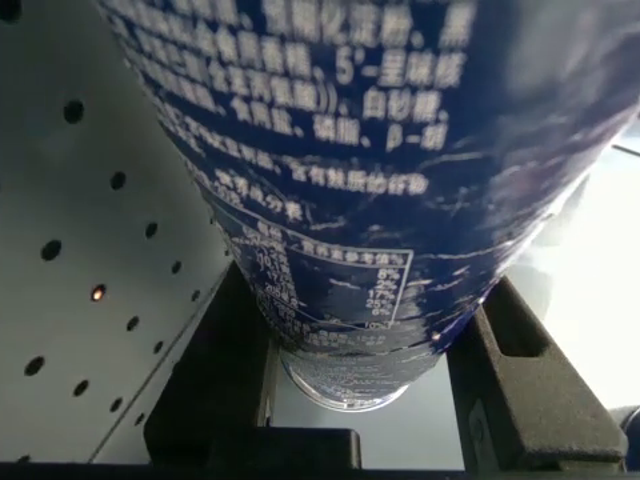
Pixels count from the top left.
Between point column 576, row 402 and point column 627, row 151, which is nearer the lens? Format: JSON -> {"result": "point column 576, row 402"}
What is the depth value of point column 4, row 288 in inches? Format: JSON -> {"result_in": 3.7}
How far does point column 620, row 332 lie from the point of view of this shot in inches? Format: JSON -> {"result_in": 9.6}
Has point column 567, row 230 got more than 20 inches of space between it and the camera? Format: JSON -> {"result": false}
